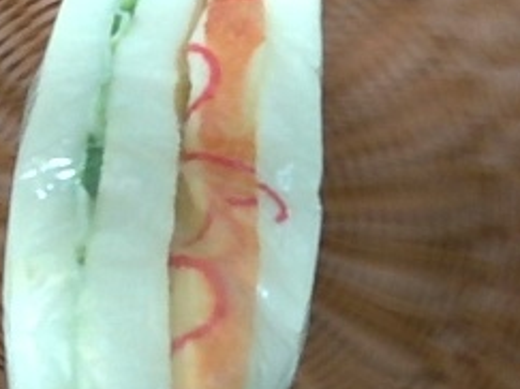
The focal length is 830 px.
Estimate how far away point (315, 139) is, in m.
0.139
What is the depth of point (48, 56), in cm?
15.5
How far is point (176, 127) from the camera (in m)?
0.138
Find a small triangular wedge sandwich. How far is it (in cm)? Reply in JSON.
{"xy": [165, 231], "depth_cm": 12.6}
